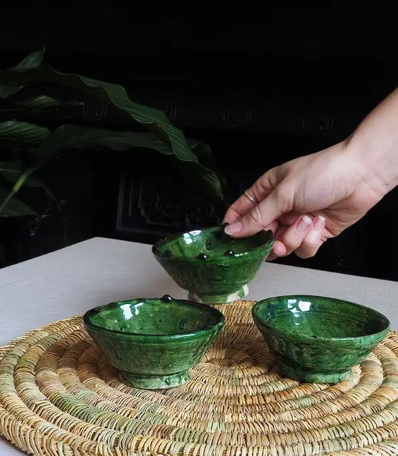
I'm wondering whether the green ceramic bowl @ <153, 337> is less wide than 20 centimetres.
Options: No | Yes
Yes
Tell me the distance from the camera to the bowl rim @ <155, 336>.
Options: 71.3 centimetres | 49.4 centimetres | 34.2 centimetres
71.3 centimetres
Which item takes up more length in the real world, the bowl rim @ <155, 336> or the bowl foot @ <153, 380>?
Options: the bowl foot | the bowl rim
the bowl rim
